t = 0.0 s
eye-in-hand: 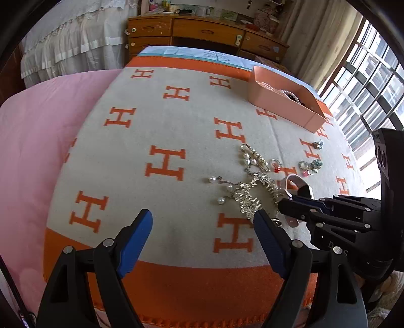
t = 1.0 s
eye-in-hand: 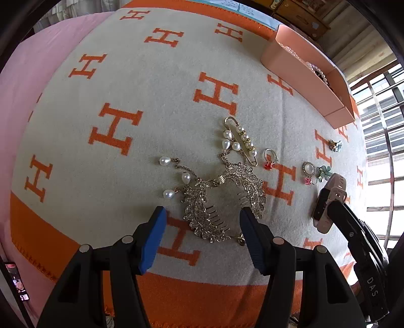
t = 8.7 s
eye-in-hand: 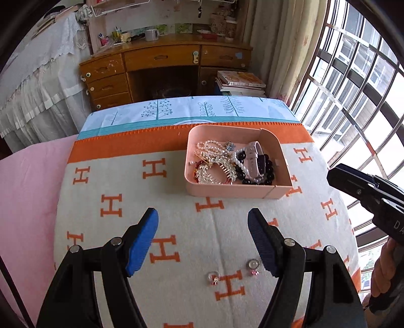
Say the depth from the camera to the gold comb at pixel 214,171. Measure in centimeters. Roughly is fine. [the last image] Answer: around 28 cm
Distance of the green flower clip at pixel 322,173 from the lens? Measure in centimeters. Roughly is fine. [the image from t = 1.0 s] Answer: around 16 cm
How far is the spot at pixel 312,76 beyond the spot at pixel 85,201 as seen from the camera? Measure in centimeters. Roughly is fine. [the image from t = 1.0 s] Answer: around 3 cm
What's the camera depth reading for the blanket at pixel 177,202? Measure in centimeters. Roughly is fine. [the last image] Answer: around 25 cm
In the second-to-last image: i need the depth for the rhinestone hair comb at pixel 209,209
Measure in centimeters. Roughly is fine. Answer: around 13 cm
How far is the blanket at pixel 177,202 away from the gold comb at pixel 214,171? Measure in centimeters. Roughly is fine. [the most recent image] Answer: around 9 cm
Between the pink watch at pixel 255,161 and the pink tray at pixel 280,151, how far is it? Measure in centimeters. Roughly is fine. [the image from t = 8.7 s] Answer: around 7 cm
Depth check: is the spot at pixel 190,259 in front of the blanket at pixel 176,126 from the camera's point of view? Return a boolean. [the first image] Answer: true
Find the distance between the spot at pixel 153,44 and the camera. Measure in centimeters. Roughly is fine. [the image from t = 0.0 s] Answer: around 81 cm
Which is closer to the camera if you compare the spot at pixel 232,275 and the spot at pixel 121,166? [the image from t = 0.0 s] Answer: the spot at pixel 232,275
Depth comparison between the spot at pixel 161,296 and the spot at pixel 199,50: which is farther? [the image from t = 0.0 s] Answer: the spot at pixel 199,50
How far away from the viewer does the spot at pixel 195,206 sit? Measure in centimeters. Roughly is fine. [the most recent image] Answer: around 25 cm
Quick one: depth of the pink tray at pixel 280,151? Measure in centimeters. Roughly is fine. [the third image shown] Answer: around 26 cm
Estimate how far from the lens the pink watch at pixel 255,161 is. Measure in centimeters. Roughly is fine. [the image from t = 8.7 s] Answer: around 24 cm
